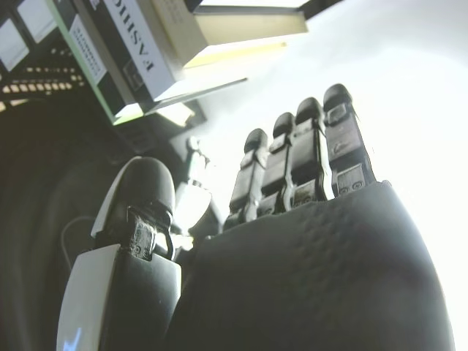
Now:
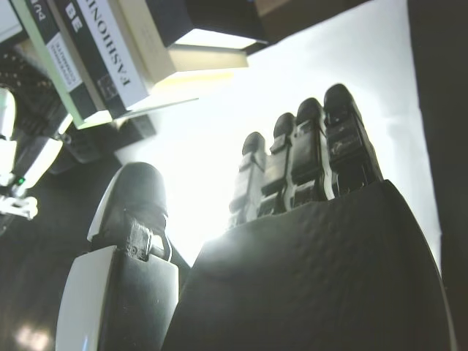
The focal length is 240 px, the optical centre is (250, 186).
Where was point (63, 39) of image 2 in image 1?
[83, 21]
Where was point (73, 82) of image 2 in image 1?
[99, 73]
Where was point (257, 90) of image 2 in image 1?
[318, 62]
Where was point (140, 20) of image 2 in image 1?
out of view
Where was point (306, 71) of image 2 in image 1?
[384, 31]
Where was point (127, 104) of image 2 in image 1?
[154, 95]
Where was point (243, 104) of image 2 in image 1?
[301, 81]
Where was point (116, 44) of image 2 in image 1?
[134, 19]
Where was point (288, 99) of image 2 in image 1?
[359, 70]
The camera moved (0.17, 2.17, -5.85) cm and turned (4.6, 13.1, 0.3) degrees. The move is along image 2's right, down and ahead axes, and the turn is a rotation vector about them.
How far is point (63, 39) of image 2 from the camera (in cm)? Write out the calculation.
Match in image 1: (83, 21)
Lens distortion: small
Corrected for the turn = (83, 21) rotated by (-4.6, -13.1, -0.3) degrees = (-3, 18)
Shift in x = -3 - 63 = -66 px
Pixels from centre = -3 - 250 = -253 px
Depth = (focal length * move right - pixels from centre * move ahead) / shift = (240 * 0.17 - (-253) * (-5.85)) / (-66) = (40.8 - 1480.05) / (-66) = -1439.25 / (-66) = 21.8 cm
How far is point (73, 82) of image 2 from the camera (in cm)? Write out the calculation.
Match in image 1: (99, 73)
Lens distortion: small
Corrected for the turn = (99, 73) rotated by (-4.6, -13.1, -0.3) degrees = (15, 77)
Shift in x = 15 - 73 = -58 px
Pixels from centre = 15 - 250 = -235 px
Depth = (focal length * move right - pixels from centre * move ahead) / shift = (240 * 0.17 - (-235) * (-5.85)) / (-58) = (40.8 - 1374.75) / (-58) = -1333.95 / (-58) = 23.0 cm
